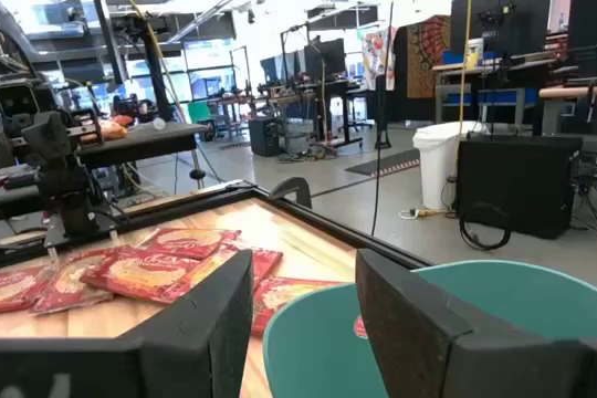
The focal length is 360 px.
If you ran np.flipud on the photo, which side would the red popcorn bag at (136,274) appear on, left or right?
1) left
2) right
Answer:
1)
Which way does the red popcorn bag at (136,274) travel if it's shoved outward, away from the photo's middle, right or left?
1) right
2) left
Answer:
2)
